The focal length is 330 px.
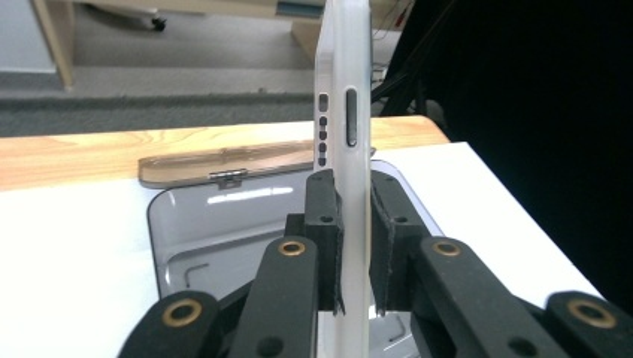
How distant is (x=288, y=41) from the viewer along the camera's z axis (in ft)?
6.400

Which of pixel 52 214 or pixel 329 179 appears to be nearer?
pixel 329 179

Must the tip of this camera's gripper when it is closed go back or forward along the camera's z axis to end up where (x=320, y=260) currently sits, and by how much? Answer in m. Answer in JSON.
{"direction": "back", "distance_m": 0.037}

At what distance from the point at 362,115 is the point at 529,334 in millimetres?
62

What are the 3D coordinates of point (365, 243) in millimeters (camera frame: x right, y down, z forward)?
(13, 18, 89)

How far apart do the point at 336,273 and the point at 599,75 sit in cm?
126.4

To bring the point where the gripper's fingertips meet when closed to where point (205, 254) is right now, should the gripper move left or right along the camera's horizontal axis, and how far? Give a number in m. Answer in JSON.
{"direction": "left", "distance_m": 0.119}

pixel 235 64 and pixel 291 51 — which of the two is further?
pixel 291 51

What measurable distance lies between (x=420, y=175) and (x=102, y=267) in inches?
16.12

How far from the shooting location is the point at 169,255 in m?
0.306

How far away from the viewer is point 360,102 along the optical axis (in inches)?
3.57

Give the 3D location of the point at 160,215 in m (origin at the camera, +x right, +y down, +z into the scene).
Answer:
(-0.118, 0.028, 0.244)

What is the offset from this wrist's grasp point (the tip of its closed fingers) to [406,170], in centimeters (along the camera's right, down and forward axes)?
(12.4, -2.0, 37.2)

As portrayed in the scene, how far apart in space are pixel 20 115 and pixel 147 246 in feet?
4.003

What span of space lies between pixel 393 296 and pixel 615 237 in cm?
124.7

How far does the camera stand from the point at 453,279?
0.202 ft

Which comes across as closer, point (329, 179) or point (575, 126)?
point (329, 179)

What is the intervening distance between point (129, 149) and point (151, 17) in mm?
1513

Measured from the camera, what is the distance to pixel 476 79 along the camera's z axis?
1.354 m

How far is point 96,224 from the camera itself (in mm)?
306

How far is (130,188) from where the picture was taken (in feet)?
1.118

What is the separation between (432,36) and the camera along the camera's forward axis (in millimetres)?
1298

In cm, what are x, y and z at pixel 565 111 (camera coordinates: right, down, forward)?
(81.3, -22.3, 105.5)

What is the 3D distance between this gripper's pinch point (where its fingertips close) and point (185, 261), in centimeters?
24.6

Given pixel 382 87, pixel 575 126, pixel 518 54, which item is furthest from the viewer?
pixel 382 87

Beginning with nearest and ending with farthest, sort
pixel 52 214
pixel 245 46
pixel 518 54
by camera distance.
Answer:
pixel 52 214 → pixel 518 54 → pixel 245 46

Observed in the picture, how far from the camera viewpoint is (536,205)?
3.817 ft
